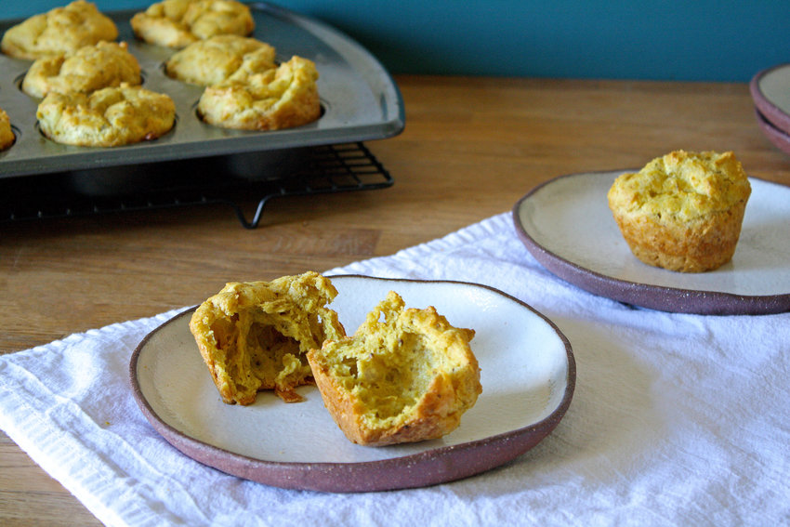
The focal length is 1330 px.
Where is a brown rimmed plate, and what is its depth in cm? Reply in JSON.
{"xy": [309, 425], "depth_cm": 55.3}
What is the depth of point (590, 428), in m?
0.57
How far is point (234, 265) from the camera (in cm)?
73.6
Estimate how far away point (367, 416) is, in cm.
52.0
